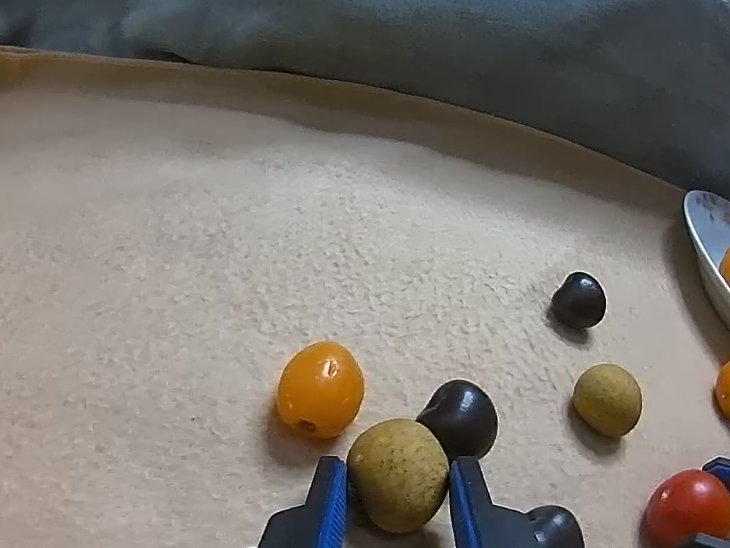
If this photo were rotated 90 degrees clockwise, would the small orange fruit @ (323, 382) be below or above the dark round fruit @ (462, 418)?
[1] below
[2] above
=> 2
If the robot finishes with the dark round fruit @ (462, 418) and moves on to the small orange fruit @ (323, 382), is its sideways motion in the image to the right or left?
[1] left
[2] right
=> 1
